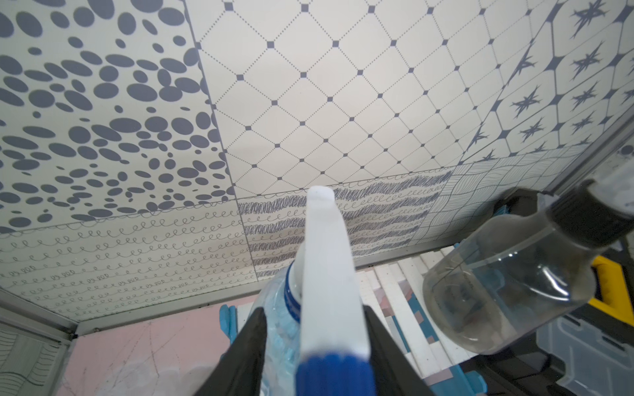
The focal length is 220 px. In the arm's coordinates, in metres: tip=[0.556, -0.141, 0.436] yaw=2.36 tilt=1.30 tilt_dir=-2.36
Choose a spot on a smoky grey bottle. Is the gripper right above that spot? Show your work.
Smoky grey bottle: pixel (508, 280)
Going straight down, the gripper lands at: (313, 318)
Gap right in the image ~ 0.139 m
Gap up in the image ~ 0.040 m
Image right, in the arm's axes = (cos(yaw), sin(yaw)) = (cos(2.36), sin(2.36)) = (-0.710, 0.704)
Image up, in the arm's axes = (-sin(yaw), cos(yaw)) = (-0.704, -0.710)
Move = gap right * image right + gap up * image up = 0.139 * (-0.710, 0.704) + 0.040 * (-0.704, -0.710) = (-0.127, 0.069) m
Target = tip + move = (0.556, -0.141) + (-0.127, 0.069) = (0.429, -0.072) m
Distance to move = sqrt((-0.127)**2 + 0.069**2) = 0.145 m
Lined up (within 0.02 m)? 0.145 >= 0.02, so no
